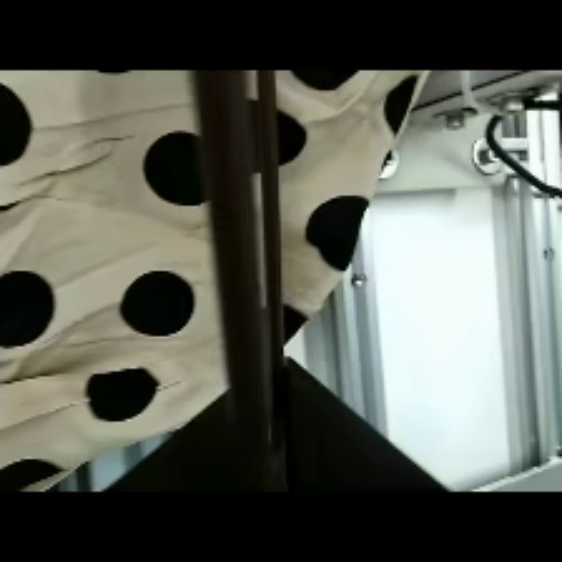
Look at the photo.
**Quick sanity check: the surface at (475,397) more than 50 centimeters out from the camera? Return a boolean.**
false

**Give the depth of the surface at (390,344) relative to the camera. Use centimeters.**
The camera is 31.0 centimeters from the surface at (390,344).

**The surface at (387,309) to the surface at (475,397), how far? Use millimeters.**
~82 millimeters

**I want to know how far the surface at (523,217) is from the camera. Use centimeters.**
Roughly 35.0 centimeters.

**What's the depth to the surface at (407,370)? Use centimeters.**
Roughly 31.6 centimeters.

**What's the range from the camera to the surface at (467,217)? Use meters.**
Roughly 0.330 meters from the viewpoint.

